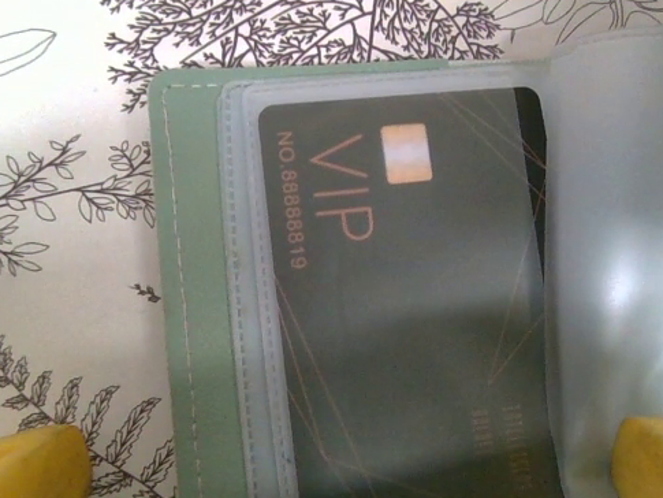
- end effector to the card holder at [193, 333] axial: 0.008 metres
- the card holder at [193, 333] vertical displacement from end effector boresight, wrist camera: Up 0.019 metres
- fingertip-to-card holder at [193, 333] lateral offset: Left 0.027 metres
